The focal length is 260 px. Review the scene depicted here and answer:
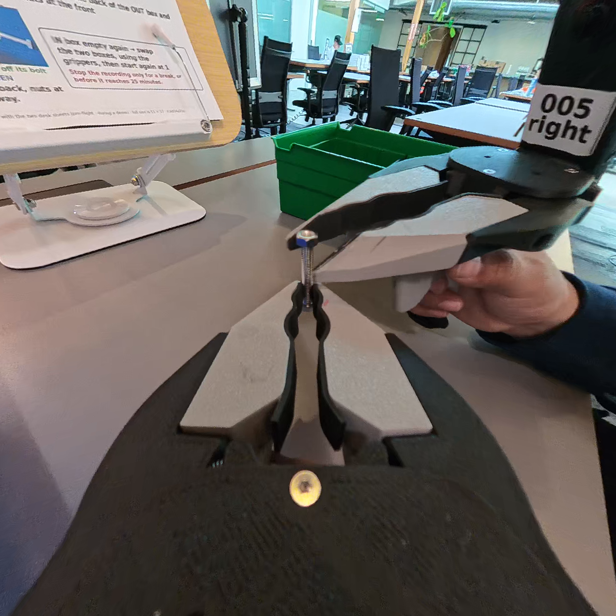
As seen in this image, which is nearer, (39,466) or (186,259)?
(39,466)

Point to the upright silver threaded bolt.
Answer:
[306,266]

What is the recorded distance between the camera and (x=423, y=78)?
189.28 inches

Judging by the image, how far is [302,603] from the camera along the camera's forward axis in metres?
0.038

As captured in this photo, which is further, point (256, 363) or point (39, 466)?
point (39, 466)

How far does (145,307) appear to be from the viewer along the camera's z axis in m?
0.246

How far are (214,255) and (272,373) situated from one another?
0.272 meters

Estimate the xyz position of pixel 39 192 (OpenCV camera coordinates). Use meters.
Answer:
(-0.400, -0.173, 0.385)

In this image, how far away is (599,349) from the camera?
0.637 feet

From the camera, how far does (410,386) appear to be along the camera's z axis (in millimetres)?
75

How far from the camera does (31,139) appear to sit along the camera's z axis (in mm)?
193

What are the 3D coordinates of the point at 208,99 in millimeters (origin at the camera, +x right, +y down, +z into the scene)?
(-113, -238, 295)

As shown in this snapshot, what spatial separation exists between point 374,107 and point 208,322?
235.2 centimetres

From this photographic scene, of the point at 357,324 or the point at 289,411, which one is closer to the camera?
the point at 289,411

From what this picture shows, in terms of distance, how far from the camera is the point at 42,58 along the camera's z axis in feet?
0.670

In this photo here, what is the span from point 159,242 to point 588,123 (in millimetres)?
379

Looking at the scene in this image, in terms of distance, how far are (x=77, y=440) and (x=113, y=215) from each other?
28.9 cm

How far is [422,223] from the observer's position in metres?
0.115
